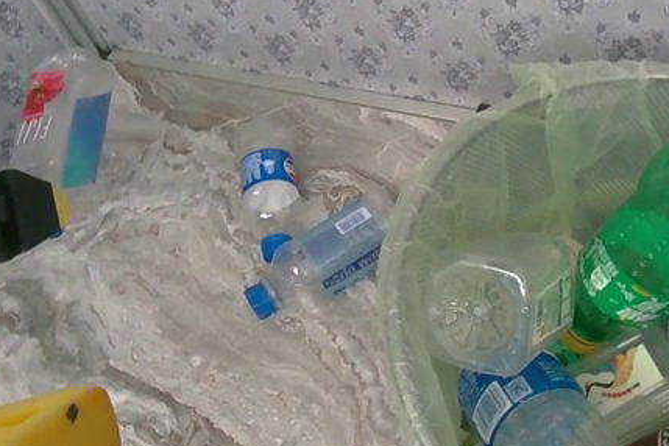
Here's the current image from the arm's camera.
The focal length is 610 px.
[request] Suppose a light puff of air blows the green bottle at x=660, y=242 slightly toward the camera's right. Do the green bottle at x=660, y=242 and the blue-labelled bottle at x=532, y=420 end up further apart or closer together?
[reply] further apart
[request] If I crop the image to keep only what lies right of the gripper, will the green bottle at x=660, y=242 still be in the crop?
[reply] yes
